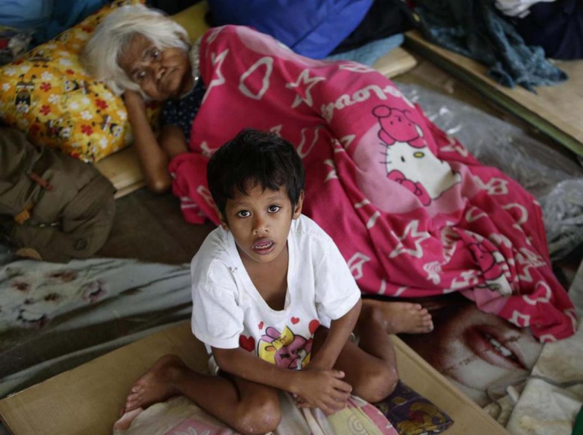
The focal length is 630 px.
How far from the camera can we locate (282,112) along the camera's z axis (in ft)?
5.90

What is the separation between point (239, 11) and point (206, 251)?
122 centimetres

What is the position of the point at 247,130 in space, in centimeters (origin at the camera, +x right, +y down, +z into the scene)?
(-8, -15, 109)

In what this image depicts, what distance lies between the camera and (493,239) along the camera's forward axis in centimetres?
160

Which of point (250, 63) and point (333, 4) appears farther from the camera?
point (333, 4)

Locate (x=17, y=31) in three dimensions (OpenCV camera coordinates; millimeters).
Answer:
(-930, -631, 2131)

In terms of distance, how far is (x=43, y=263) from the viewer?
169 cm

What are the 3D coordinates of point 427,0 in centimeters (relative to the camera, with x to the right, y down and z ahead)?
(55, -87, 251)

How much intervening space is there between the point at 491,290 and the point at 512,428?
0.35 metres

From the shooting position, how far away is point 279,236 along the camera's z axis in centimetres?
108

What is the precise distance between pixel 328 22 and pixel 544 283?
114 centimetres

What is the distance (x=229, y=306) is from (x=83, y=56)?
1138mm

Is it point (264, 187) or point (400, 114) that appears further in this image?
point (400, 114)

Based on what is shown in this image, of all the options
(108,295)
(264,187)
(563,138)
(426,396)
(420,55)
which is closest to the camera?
(264,187)

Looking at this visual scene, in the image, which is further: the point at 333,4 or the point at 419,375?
the point at 333,4

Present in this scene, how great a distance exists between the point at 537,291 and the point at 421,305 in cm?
28

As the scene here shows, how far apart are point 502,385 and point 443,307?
0.24 m

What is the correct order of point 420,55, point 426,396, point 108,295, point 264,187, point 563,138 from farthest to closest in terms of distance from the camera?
point 420,55
point 563,138
point 108,295
point 426,396
point 264,187

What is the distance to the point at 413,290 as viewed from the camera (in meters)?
1.58

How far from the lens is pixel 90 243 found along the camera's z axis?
1.71 meters

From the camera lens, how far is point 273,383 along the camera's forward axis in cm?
118

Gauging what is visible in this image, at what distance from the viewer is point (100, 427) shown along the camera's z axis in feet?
4.24

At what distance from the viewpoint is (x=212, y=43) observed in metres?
1.86
